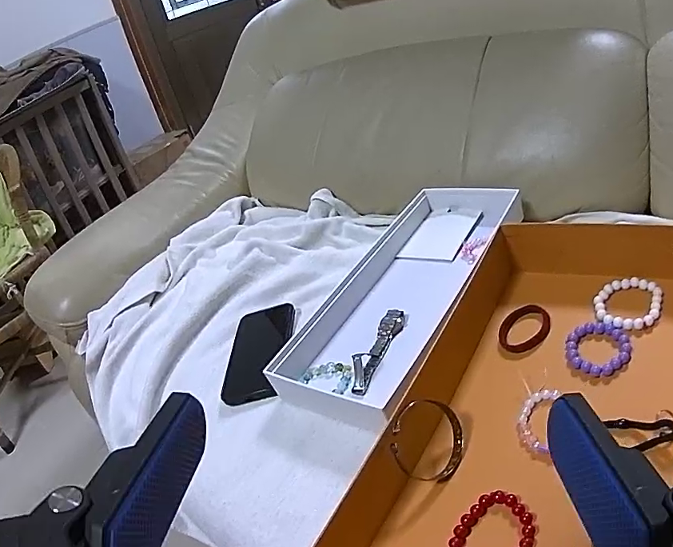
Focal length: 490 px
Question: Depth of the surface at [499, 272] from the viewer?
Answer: The camera is 17.9 inches from the surface at [499, 272].

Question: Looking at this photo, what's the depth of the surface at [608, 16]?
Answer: 21.7 inches.

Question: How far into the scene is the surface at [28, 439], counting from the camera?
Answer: I'd say 49.3 inches.

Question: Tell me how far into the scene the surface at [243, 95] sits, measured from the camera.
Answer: About 42.2 inches.

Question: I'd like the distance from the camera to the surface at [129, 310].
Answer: Approximately 27.2 inches.

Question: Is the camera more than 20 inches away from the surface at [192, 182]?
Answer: yes

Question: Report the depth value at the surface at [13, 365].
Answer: Estimated at 54.3 inches.

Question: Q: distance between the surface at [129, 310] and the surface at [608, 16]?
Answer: ~32.5 inches

